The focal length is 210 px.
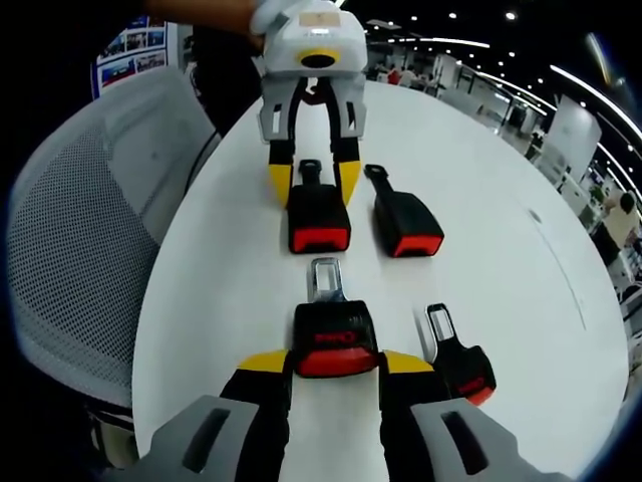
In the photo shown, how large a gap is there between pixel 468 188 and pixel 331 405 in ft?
1.178

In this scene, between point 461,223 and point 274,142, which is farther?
point 461,223

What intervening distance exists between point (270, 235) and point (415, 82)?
16.657 feet

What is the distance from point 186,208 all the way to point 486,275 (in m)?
0.350

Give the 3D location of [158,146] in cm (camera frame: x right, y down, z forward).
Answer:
(-29.1, -17.9, 24.7)

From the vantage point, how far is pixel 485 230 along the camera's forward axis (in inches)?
8.99

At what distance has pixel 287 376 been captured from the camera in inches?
3.23

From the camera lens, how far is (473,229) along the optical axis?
22.7cm

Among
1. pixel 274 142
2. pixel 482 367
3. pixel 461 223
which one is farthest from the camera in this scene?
pixel 461 223

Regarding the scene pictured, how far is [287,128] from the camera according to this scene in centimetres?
16.0

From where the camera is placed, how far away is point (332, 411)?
0.108 meters

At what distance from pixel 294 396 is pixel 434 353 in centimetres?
10.6

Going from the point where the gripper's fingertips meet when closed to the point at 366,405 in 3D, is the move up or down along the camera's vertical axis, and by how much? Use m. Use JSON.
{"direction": "down", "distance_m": 0.040}

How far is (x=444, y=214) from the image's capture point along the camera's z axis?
237 mm

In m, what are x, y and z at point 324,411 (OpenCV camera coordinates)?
(-0.002, 0.103, 0.108)

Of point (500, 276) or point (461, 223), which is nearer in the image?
point (500, 276)

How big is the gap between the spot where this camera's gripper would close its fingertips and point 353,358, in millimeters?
26

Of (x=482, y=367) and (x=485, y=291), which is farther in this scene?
(x=485, y=291)

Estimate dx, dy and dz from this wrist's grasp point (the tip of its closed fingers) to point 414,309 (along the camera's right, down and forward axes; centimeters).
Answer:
(6.6, -1.4, 3.2)

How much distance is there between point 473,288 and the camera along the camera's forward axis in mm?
172

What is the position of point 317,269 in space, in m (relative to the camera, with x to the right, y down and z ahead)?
(-0.008, 0.015, 0.166)

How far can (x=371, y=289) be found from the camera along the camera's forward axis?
0.548 feet

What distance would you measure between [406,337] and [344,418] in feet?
0.243

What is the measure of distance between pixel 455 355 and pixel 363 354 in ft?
0.225

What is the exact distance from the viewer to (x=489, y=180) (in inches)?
13.07

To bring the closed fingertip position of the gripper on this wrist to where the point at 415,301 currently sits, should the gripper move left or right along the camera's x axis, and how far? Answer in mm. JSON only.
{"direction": "right", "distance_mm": 68}

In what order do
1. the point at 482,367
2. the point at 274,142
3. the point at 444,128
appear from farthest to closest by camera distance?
the point at 444,128 > the point at 274,142 > the point at 482,367
